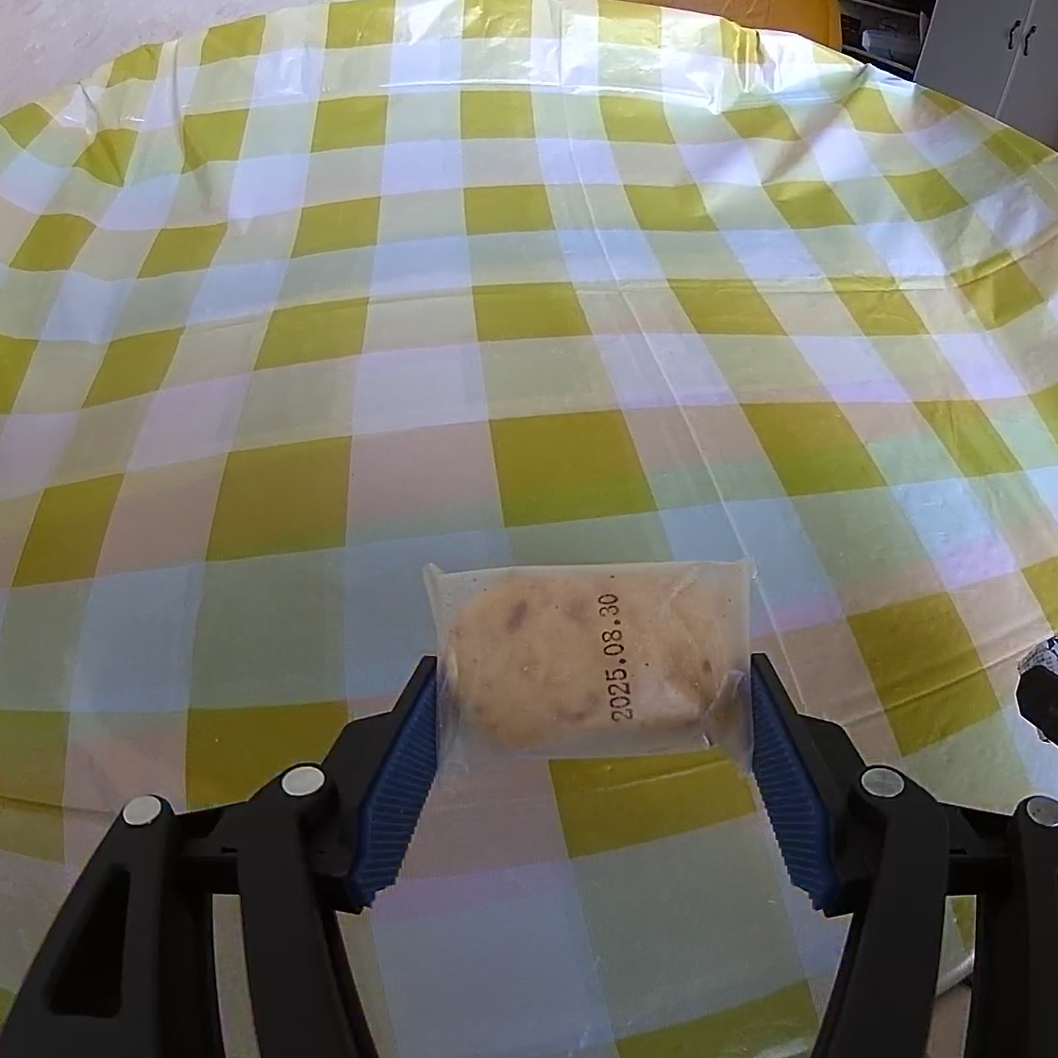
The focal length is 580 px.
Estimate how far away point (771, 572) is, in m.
0.206
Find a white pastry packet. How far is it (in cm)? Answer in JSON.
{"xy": [559, 661], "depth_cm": 10.9}
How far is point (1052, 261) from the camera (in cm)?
29.3
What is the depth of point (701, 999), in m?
0.118
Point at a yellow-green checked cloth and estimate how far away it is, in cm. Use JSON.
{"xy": [302, 307], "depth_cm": 27.5}
